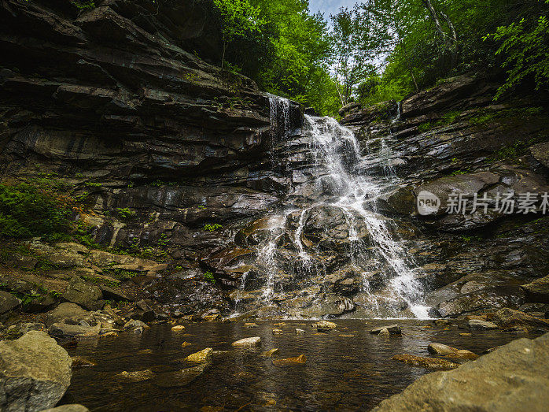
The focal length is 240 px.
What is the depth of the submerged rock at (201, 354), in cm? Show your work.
Endpoints: (186, 360), (213, 349)
Physical span ~ 39.8 cm
Apparent span = sqrt((213 - 186)**2 + (360 - 349)**2) = 29 px
Distance = focal length * physical span / apparent span = 240 * 39.8 / 29 = 329.4 cm
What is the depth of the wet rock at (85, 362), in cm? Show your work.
Endpoints: (71, 365), (95, 364)
Physical span ~ 31.6 cm
Apparent span = sqrt((95 - 71)**2 + (365 - 364)**2) = 24 px
Distance = focal length * physical span / apparent span = 240 * 31.6 / 24 = 316.0 cm
